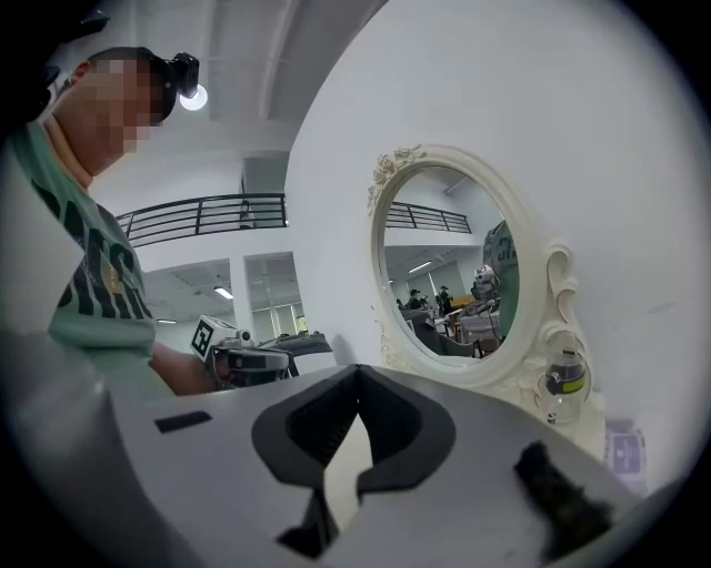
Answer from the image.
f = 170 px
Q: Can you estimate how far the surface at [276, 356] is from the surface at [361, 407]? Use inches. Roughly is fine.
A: Approx. 7 inches.
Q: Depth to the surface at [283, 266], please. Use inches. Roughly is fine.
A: Approx. 127 inches.
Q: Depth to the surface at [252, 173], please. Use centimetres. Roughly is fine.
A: Approx. 310 centimetres.
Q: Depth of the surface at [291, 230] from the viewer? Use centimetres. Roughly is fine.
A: Approx. 247 centimetres.
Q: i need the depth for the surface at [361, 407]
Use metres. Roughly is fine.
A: Approx. 0.10 metres.
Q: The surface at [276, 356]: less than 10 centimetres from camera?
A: No.
